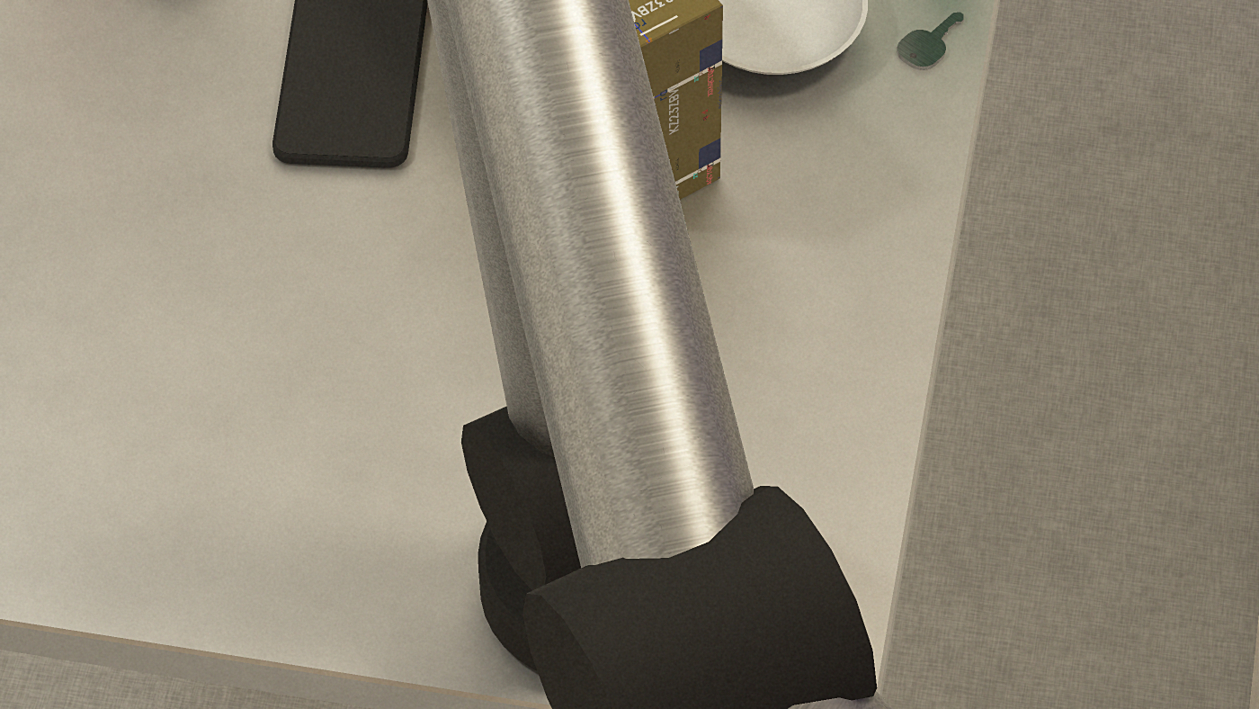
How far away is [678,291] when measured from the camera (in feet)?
4.465

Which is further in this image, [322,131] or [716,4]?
[322,131]

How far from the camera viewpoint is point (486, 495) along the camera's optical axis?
1817 mm

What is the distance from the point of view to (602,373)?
134.5 centimetres

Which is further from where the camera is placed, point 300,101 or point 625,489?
point 300,101

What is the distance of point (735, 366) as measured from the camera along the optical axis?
6.501 feet

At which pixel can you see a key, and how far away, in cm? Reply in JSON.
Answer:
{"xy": [927, 44], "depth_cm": 211.1}

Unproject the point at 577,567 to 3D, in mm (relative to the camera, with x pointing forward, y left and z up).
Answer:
(1785, 25, -103)

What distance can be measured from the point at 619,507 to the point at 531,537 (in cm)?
44.2

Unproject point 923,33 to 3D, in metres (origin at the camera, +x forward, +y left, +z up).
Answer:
(2.116, -0.168, 0.184)

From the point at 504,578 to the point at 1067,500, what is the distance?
1.202 meters

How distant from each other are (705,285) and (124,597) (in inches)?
14.22

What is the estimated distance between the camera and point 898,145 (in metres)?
2.071

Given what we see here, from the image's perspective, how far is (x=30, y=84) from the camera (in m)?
2.104

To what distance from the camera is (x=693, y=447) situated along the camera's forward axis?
1.336m

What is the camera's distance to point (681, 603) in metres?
1.304

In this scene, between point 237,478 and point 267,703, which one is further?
point 267,703

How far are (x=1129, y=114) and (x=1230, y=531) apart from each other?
438mm
